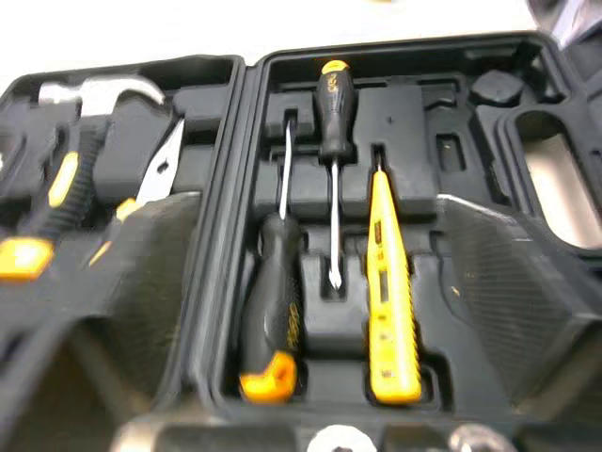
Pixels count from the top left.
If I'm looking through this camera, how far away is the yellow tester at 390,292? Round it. Roughly 16 centimetres from the viewpoint.
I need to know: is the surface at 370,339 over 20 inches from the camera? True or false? false
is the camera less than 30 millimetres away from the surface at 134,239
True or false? false
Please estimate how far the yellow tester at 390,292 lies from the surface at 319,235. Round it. My estimate is 6 centimetres.
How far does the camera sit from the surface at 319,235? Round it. It's about 20 centimetres away.
